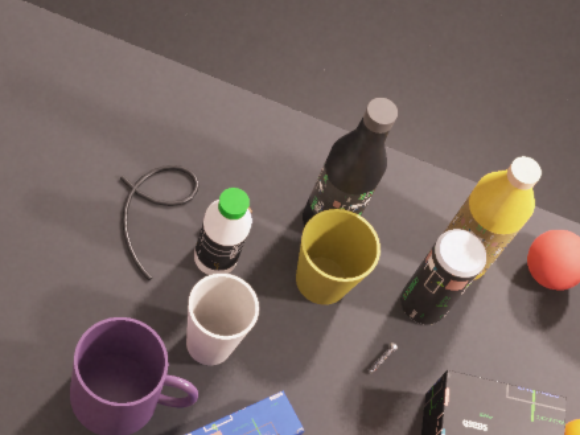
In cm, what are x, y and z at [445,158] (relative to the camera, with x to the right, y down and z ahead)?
(31.5, -12.1, 253.5)

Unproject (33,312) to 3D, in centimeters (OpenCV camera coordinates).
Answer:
(-26.7, 10.0, 127.6)

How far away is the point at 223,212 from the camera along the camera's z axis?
4.044ft

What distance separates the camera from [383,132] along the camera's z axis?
1206mm

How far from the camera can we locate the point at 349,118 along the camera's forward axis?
2.533 m

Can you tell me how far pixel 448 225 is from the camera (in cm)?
137.8

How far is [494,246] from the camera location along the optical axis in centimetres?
131.9

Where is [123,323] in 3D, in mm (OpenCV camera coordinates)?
(-162, 103, 1195)

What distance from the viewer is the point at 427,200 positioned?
143.5cm

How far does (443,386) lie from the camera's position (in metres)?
1.259

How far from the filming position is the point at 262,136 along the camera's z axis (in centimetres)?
143.0

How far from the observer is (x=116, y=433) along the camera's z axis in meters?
1.222
